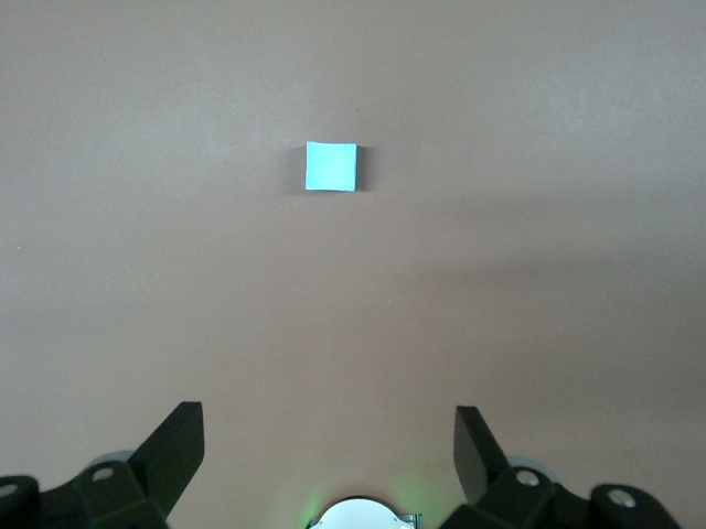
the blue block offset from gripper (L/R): 2.4 cm left.
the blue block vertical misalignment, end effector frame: 16.5 cm up.
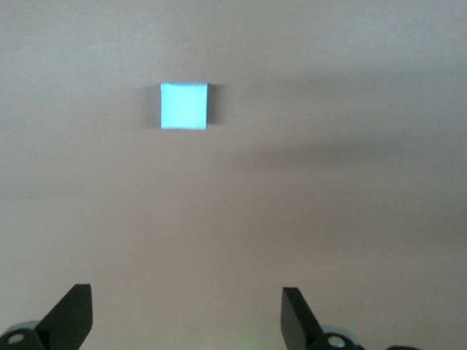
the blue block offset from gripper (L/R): 2.2 cm left.
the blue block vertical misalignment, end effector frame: 14.9 cm up.
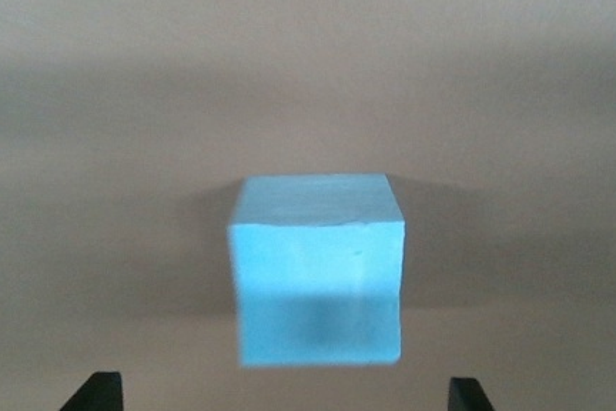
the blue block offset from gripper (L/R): 1.0 cm right.
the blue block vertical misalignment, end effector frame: 4.7 cm up.
